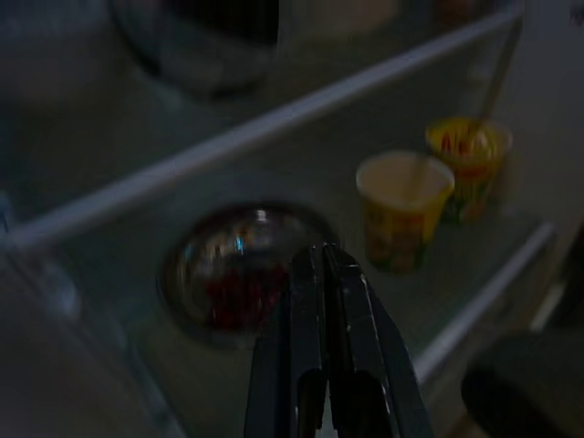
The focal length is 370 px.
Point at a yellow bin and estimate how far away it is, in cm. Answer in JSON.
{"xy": [404, 187], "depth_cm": 41.1}
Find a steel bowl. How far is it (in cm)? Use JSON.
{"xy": [244, 239], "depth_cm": 40.7}
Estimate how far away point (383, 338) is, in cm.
7.1
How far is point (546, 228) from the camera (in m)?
0.445
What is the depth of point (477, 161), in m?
0.386
